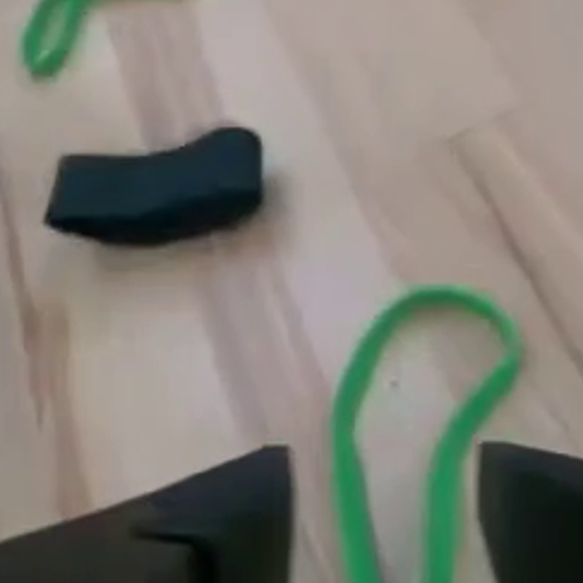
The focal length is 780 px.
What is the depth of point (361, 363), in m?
0.17
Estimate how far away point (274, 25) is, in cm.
22.0
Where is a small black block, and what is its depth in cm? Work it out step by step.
Position in the image: (159, 197)
Edges: (148, 154), (164, 243)
Apparent size = sqrt((164 - 148)^2 + (243 - 154)^2) = 90 px
Real size ≈ 2.3 cm
Distance from the camera = focal length * real size / apparent size = 780 * 2.3 / 90 = 19.9 cm
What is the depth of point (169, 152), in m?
0.19
